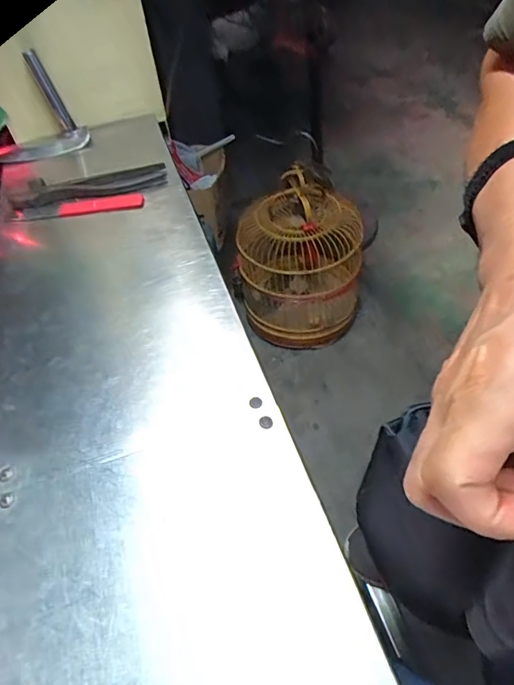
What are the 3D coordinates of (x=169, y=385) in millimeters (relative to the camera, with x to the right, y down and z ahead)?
(-72, 35, 378)

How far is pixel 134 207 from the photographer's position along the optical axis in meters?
0.56

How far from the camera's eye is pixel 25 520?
1.029ft

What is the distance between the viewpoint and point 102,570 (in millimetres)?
286

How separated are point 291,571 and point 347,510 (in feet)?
2.58

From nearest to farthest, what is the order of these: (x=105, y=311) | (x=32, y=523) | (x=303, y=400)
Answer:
(x=32, y=523)
(x=105, y=311)
(x=303, y=400)

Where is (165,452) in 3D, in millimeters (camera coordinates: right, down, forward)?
(-67, 80, 337)

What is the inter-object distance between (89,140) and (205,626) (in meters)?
0.70

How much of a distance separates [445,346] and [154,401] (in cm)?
116.3

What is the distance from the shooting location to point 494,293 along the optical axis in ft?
0.66

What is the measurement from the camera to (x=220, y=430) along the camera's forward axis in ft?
1.14

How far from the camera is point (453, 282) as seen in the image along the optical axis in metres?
1.65

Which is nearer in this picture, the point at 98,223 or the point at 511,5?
the point at 511,5

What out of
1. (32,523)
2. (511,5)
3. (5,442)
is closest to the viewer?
(511,5)

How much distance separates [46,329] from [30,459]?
0.455ft

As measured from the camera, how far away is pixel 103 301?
0.45 m

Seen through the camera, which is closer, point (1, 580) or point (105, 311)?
point (1, 580)

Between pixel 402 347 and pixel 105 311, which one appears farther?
pixel 402 347

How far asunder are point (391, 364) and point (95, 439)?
3.547ft

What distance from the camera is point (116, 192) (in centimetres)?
58.4

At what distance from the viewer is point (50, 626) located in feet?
0.88

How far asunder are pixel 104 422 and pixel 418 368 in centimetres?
108.5

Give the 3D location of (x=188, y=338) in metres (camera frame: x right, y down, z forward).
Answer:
(-0.060, -0.003, 0.408)
